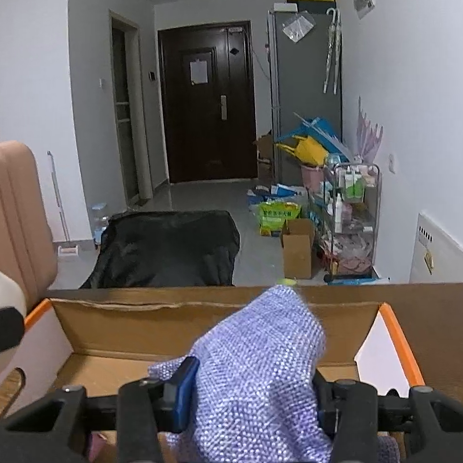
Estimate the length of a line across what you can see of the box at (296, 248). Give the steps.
Physical span ~ 16.9 cm
Edges: (282, 248), (312, 248)
Apparent span = 312 - 282 = 30 px
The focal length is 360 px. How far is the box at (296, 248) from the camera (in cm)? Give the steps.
Distance = focal length * physical span / apparent span = 360 * 16.9 / 30 = 202.8 cm
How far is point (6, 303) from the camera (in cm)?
13.8
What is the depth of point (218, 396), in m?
0.102
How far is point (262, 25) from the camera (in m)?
3.588
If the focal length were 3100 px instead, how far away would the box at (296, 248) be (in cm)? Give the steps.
Distance = focal length * physical span / apparent span = 3100 * 16.9 / 30 = 1746.3 cm
